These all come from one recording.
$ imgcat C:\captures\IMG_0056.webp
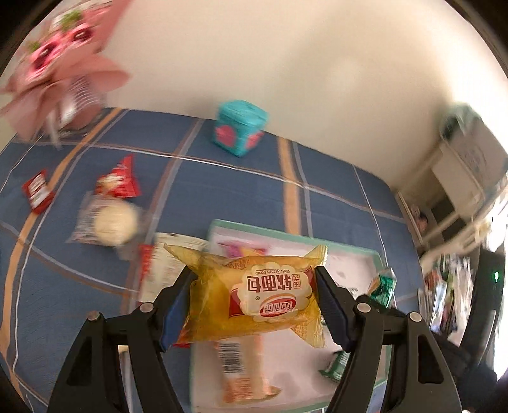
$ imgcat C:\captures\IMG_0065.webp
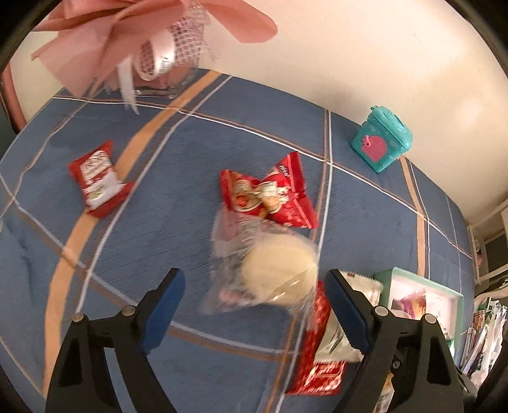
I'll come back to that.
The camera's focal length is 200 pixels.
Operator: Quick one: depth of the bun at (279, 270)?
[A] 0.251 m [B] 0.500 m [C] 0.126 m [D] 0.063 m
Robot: C
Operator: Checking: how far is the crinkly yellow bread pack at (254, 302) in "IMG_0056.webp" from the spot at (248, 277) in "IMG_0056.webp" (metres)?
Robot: 0.013 m
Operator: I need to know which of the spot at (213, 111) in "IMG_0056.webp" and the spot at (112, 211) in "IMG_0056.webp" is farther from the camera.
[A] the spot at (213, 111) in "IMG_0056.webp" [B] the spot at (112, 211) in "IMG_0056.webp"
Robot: A
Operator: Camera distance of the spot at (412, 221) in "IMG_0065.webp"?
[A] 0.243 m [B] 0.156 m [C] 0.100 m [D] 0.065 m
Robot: A
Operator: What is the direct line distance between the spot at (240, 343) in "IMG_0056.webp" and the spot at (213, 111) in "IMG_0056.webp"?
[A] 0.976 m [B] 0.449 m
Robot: B
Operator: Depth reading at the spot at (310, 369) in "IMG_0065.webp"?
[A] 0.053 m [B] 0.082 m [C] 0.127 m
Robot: C
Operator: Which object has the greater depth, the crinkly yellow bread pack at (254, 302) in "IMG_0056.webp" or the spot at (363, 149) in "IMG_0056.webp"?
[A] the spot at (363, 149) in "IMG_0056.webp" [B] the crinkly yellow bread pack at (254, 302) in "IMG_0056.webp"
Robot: A
